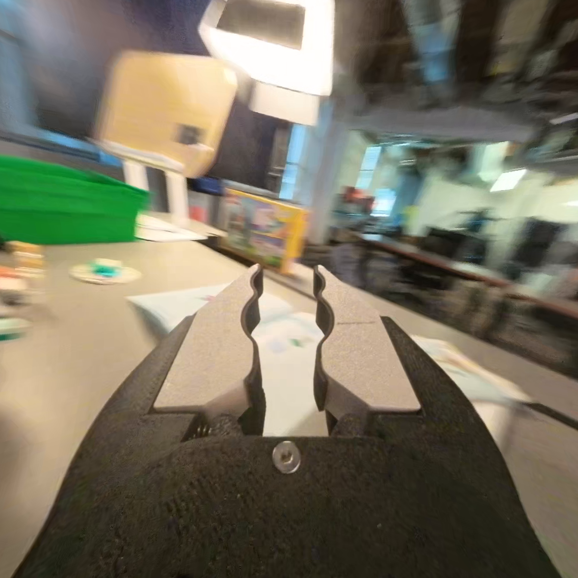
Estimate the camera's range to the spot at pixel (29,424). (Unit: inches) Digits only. 5.8
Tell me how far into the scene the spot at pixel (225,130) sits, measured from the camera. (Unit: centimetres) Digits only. 156.6
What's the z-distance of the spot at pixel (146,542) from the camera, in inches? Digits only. 1.6
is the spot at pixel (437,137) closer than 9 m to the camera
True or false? true
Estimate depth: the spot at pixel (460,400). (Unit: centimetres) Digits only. 6.5
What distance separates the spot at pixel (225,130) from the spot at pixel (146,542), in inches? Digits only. 74.9
